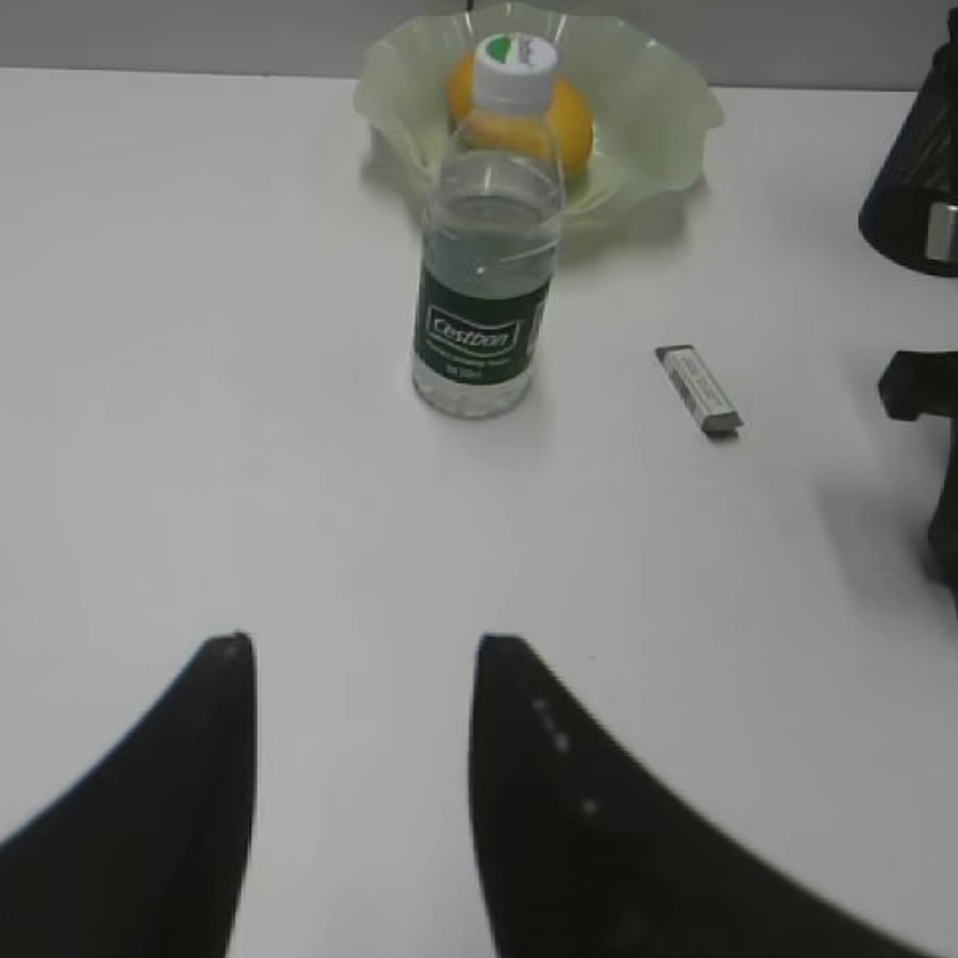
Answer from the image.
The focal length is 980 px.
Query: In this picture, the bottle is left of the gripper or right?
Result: right
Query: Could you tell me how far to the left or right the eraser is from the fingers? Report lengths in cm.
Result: right: 17.0 cm
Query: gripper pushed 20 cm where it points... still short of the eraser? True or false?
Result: true
